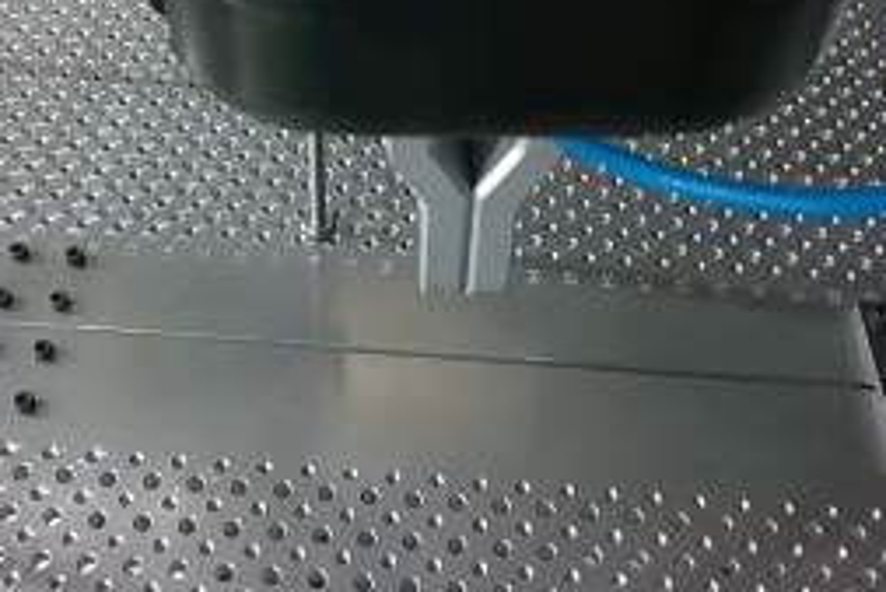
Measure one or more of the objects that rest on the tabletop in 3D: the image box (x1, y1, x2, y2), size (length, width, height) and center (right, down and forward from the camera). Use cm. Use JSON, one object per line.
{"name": "thin metal rod", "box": [308, 130, 333, 242], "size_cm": [2.0, 1.0, 5.9], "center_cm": [-6.7, -5.5, 56.6]}

